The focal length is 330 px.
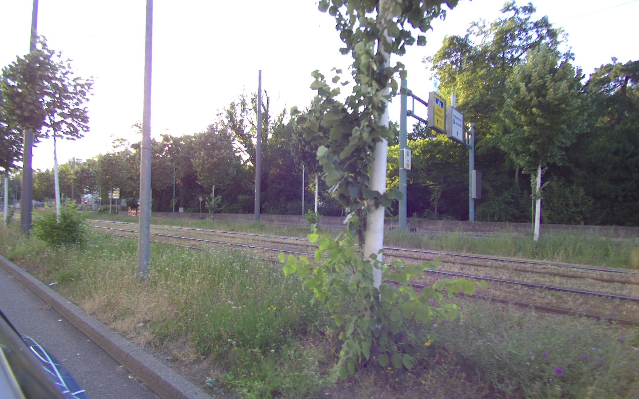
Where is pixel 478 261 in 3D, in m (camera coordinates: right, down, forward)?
(4.20, 1.58, 8.50)

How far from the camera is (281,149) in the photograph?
35.3 m

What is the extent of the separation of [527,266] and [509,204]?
61.2ft

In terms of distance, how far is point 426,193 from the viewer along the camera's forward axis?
30771 millimetres

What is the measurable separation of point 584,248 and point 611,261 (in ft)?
2.97

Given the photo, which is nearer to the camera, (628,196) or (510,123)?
(510,123)

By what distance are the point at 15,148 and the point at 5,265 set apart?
11.0 metres

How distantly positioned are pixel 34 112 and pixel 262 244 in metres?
7.61

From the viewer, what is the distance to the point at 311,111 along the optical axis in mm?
3072

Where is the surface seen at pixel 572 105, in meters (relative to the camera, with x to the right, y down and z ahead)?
(7.98, -2.79, 10.28)

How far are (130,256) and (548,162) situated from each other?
12650 millimetres

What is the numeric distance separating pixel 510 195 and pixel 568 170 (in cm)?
533

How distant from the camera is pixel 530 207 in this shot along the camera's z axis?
21.9 m

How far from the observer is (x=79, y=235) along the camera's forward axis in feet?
31.0

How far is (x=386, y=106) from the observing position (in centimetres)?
268

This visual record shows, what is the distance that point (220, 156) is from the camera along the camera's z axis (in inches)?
955

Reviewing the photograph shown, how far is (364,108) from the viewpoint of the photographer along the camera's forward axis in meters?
2.90

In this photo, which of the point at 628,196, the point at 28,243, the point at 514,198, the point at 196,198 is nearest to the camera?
the point at 28,243

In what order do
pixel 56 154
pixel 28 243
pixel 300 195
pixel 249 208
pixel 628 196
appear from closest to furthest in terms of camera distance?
pixel 56 154
pixel 28 243
pixel 628 196
pixel 300 195
pixel 249 208

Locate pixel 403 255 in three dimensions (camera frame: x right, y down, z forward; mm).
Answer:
(2567, 1615, 9602)

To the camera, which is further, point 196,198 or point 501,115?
point 196,198

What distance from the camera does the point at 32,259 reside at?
7.03m
